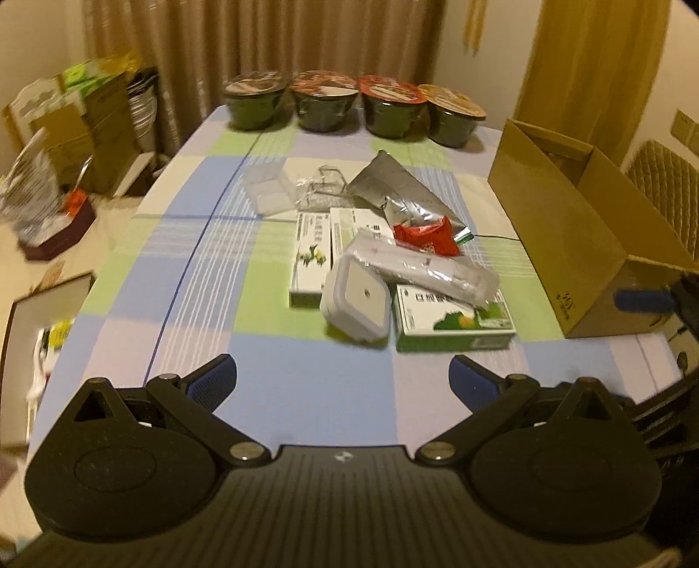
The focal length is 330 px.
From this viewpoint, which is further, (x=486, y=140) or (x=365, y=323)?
(x=486, y=140)

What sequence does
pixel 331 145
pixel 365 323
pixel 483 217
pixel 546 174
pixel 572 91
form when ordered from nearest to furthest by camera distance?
pixel 365 323
pixel 546 174
pixel 483 217
pixel 331 145
pixel 572 91

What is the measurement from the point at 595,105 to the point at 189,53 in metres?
1.681

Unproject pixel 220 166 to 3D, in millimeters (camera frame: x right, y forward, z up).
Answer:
(-202, 490, 185)

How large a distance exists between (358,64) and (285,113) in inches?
37.47

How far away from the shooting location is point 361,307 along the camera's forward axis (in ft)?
0.890

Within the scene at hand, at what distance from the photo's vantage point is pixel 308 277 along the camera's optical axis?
0.312 meters

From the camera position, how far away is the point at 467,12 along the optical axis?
2.702 feet

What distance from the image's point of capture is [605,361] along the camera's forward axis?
0.289m

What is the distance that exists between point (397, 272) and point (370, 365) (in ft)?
0.298

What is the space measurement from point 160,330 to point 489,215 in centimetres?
46.7

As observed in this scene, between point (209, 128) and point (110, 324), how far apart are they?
1.590 feet

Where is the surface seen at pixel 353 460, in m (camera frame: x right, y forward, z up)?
(0.002, 0.058, -0.036)

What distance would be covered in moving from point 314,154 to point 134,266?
13.69 inches

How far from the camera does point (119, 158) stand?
996mm

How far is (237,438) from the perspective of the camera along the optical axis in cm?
6.4

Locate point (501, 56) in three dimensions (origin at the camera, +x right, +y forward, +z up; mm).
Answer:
(474, 719, 663)

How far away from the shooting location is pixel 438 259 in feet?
1.014

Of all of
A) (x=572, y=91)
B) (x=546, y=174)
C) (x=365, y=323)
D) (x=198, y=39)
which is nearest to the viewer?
(x=365, y=323)

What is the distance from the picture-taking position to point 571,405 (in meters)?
0.067

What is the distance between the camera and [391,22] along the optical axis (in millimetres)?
1145

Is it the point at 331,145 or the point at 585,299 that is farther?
the point at 331,145

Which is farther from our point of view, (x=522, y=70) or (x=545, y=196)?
(x=522, y=70)
